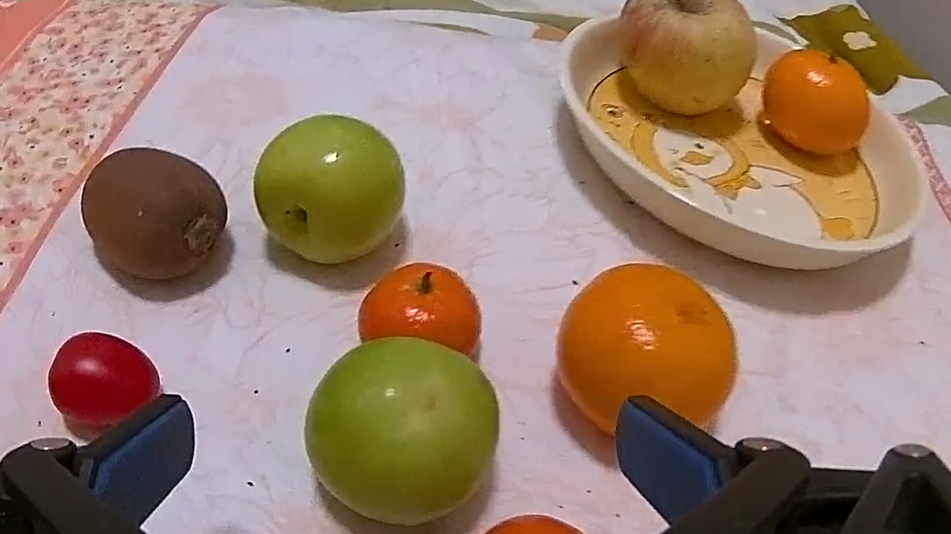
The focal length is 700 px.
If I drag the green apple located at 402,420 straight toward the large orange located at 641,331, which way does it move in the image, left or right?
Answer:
Right
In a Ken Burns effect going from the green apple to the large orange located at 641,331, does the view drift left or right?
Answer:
Right
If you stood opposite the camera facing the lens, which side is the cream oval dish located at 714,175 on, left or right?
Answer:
Left
